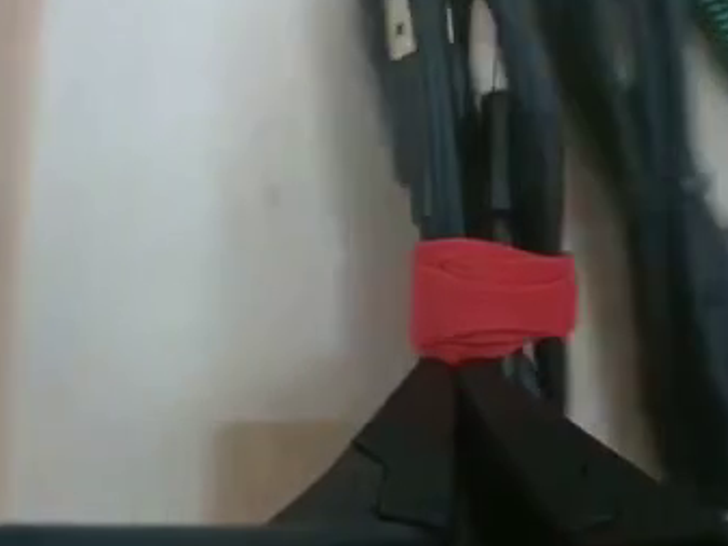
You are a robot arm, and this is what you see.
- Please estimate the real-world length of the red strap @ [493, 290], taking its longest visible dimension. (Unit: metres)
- 0.025m
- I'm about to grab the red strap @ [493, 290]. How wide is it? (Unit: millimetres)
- 17mm
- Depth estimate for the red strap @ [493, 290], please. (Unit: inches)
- 4.1in
